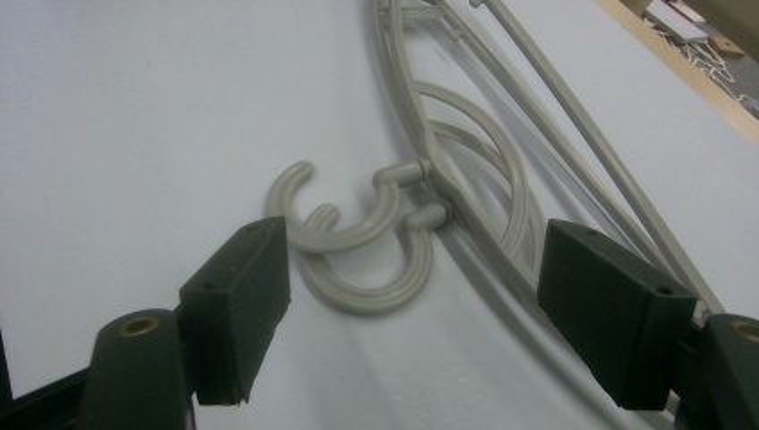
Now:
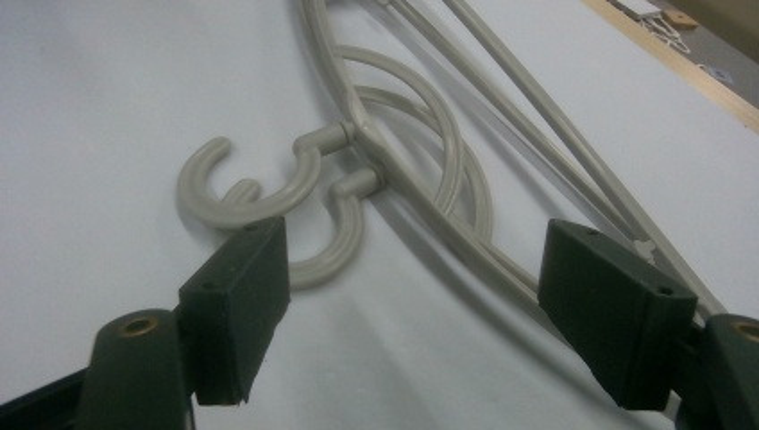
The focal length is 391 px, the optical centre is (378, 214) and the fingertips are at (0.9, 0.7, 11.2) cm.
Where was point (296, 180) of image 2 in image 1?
[376, 212]
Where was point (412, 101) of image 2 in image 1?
[481, 139]
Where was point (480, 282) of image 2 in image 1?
[534, 320]
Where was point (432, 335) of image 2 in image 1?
[487, 368]
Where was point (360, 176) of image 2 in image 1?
[431, 210]
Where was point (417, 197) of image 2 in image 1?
[479, 230]
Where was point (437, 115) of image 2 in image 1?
[505, 157]
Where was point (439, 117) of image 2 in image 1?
[507, 159]
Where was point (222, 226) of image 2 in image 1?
[305, 249]
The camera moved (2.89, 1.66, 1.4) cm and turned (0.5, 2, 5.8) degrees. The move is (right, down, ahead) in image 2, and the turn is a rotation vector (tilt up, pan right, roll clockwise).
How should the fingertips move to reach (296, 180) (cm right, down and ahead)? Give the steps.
In image 1: (376, 212)
Lens distortion: small
Without the rotation = (376, 212) rotated by (-0.5, -2, -5.8) degrees = (362, 216)
Disparity in x = 362 − 296 = 66 px
Pixels from centre = 362 − 378 = -16 px
Depth = (focal length × move right − pixels from centre × move ahead) / disparity = (391 × 2.89 − (-16) × 1.4) / 66 = (1129.99 − (-22.4)) / 66 = 1152.39 / 66 = 17.5 cm
Right of the camera = (x − centre x) × depth / focal length = (296 − 378) × 17.5 / 391 = -3.7 cm
Down from the camera = (y − centre y) × depth / focal length = (180 − 214) × 17.5 / 391 = -1.5 cm
Offset = (right, down, depth) − fingertips = (-3.7, -1.5, 17.5) − (0.9, 0.7, 11.2) = (-4.6, -2.2, 6.3) cm
Would closing now pinch that exact spot? no
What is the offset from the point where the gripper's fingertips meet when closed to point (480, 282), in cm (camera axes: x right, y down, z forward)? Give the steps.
In image 1: (534, 320)
Lens distortion: small
Without the rotation = (534, 320) rotated by (-0.5, -2, -5.8) degrees = (529, 307)
Disparity in x = 529 − 480 = 49 px
Pixels from centre = 529 − 378 = 151 px
Depth = (focal length × move right − pixels from centre × move ahead) / disparity = (391 × 2.89 − 151 × 1.4) / 49 = (1129.99 − 211.4) / 49 = 918.59 / 49 = 18.7 cm
Right of the camera = (x − centre x) × depth / focal length = (480 − 378) × 18.7 / 391 = 4.9 cm
Down from the camera = (y − centre y) × depth / focal length = (282 − 214) × 18.7 / 391 = 3.3 cm
Offset = (right, down, depth) − fingertips = (4.9, 3.3, 18.7) − (0.9, 0.7, 11.2) = (4.0, 2.6, 7.5) cm
Would closing now pinch that exact spot? no
